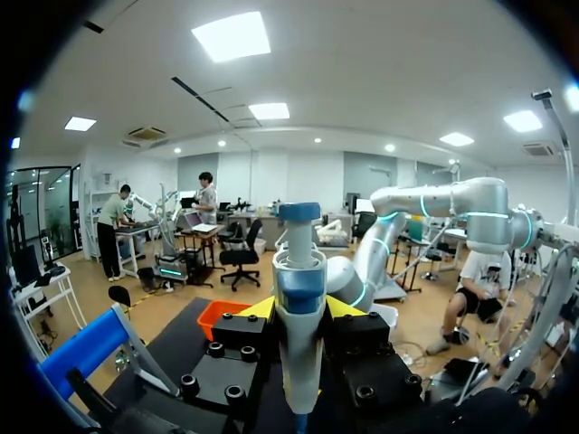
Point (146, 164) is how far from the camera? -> 390.6cm from the camera.
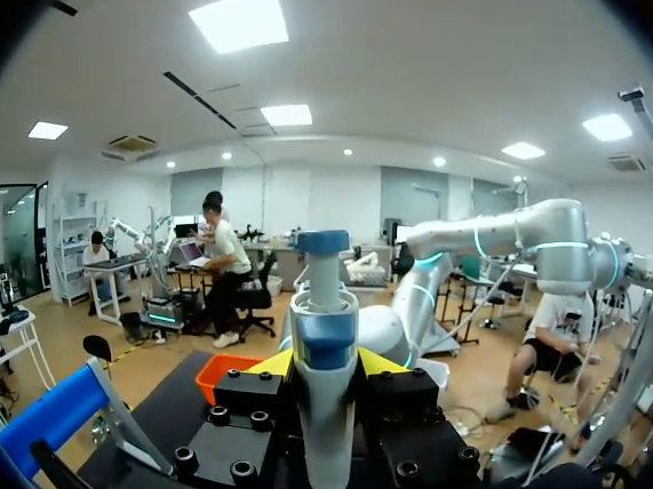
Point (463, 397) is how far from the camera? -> 138.2cm from the camera.
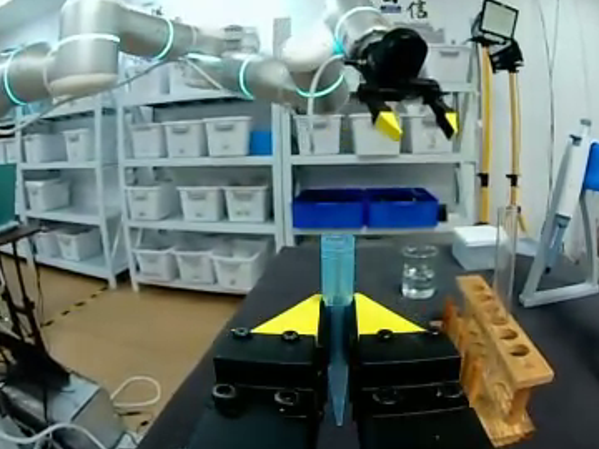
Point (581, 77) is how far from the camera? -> 200.0cm from the camera.
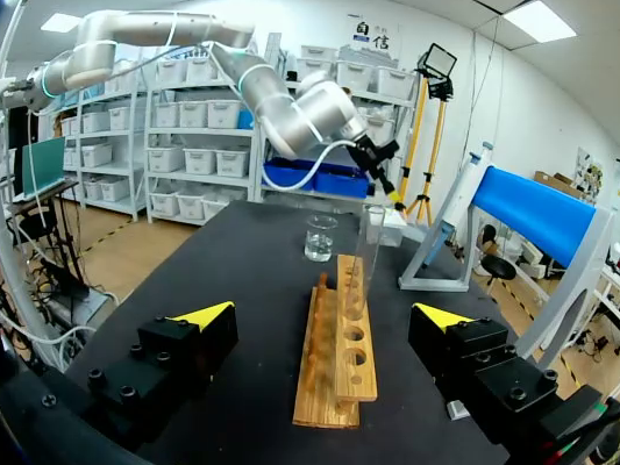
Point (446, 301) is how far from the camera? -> 41.5cm from the camera.
